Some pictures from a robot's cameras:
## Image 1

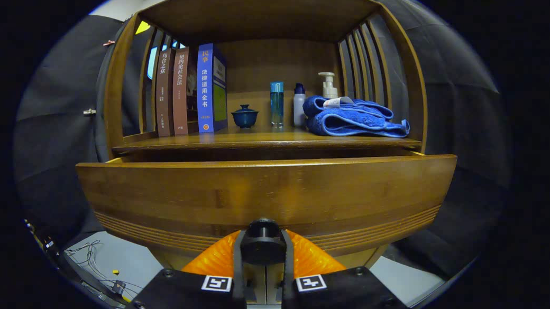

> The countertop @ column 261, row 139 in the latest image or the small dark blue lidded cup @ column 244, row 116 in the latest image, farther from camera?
the small dark blue lidded cup
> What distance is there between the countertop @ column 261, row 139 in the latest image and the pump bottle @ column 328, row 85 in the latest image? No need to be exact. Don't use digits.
thirty-four centimetres
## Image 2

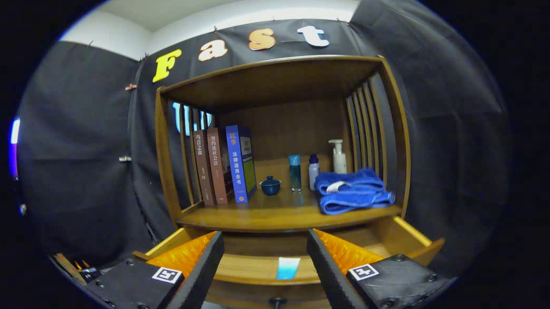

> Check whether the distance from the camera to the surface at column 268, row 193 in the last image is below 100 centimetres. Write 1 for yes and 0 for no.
1
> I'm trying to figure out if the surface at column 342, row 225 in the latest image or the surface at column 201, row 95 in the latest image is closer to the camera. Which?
the surface at column 342, row 225 in the latest image
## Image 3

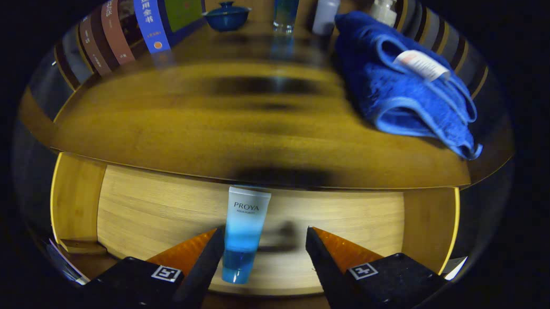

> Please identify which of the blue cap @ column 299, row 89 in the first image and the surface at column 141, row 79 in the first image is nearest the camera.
the surface at column 141, row 79 in the first image
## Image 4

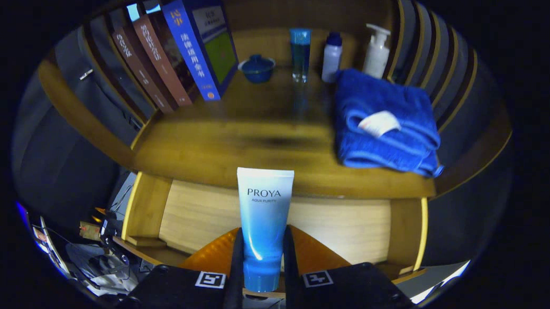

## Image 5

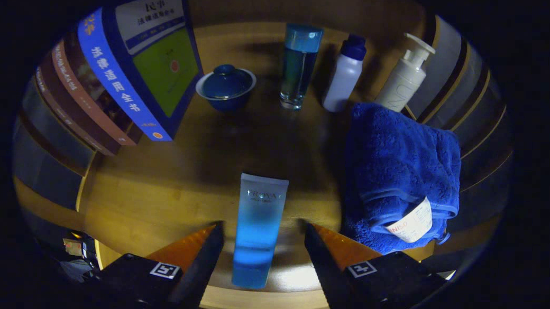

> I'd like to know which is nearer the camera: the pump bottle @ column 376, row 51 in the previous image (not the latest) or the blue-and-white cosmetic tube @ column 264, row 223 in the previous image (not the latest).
the blue-and-white cosmetic tube
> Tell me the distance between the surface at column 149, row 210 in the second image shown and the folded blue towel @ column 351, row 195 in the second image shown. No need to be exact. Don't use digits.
one hundred thirty-four centimetres
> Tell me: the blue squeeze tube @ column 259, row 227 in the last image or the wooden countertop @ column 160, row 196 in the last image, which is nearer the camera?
the blue squeeze tube
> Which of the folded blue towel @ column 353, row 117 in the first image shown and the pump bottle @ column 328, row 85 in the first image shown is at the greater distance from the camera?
the pump bottle
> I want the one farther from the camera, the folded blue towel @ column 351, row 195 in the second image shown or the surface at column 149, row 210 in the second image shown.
the surface at column 149, row 210 in the second image shown
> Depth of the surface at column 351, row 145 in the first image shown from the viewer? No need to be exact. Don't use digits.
twenty-two centimetres
